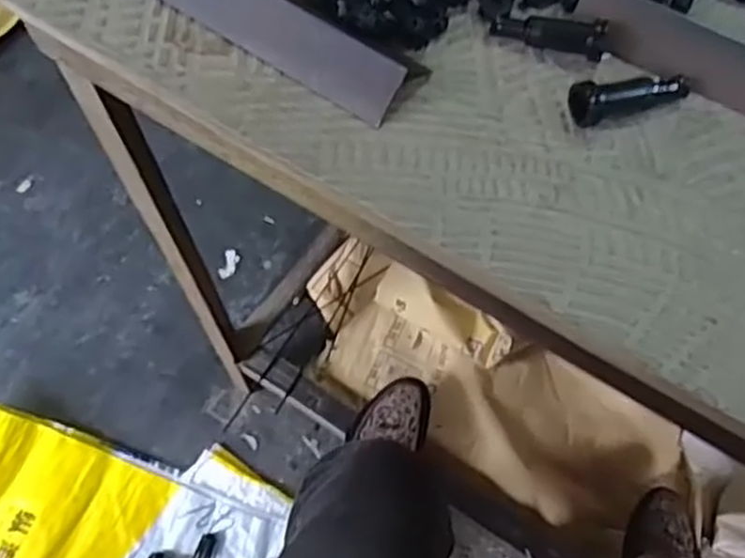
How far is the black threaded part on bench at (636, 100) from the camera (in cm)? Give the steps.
Endpoints: (569, 111), (683, 78)
Real span ≈ 6.4 cm
Span in pixels = sqrt((683 - 569)^2 + (111 - 78)^2) = 119 px
Focal length ≈ 760 px
Depth = focal length * real span / span in pixels = 760 * 6.4 / 119 = 40.9 cm
